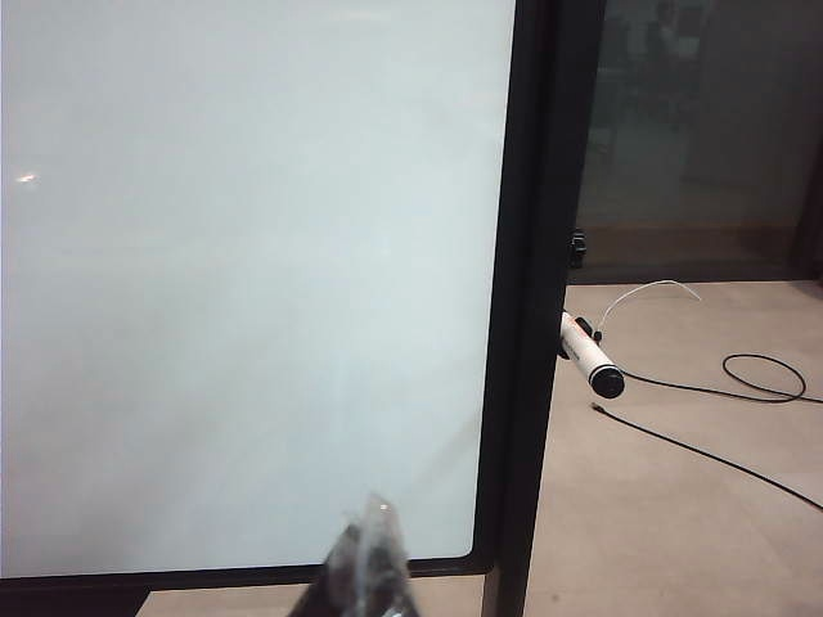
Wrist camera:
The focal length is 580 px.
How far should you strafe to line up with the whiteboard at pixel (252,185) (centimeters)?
7.5 cm left
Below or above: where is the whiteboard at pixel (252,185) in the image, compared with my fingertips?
above
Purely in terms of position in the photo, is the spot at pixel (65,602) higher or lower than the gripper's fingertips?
lower
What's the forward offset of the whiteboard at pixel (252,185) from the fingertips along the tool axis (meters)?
0.207 m
